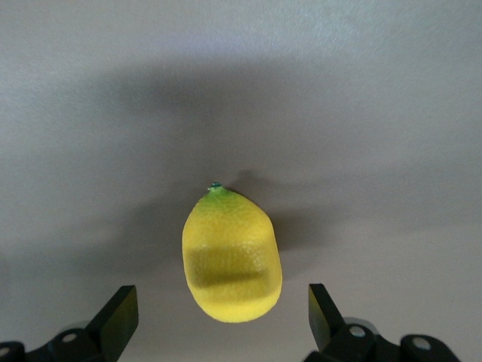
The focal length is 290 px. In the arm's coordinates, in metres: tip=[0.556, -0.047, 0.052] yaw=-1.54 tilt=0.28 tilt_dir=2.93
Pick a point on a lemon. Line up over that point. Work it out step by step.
Lemon: at (230, 249)
Where the gripper would land: (223, 286)
Offset right in the image ≈ 0.003 m
Offset up in the image ≈ 0.019 m
Image right, in the arm's axes = (cos(yaw), sin(yaw)) = (cos(-1.54), sin(-1.54)) = (0.031, -1.000)
Image up, in the arm's axes = (-sin(yaw), cos(yaw)) = (1.000, 0.031)
Move = offset right × image right + offset up × image up = 0.003 × (0.031, -1.000) + 0.019 × (1.000, 0.031) = (0.019, -0.002) m
Target = tip + move = (0.556, -0.047) + (0.019, -0.002) = (0.575, -0.049) m
Length of the move = √(0.019² + (-0.002)²) = 0.019 m
Lined up before moving (within 0.02 m)? 0.019 < 0.02, so yes
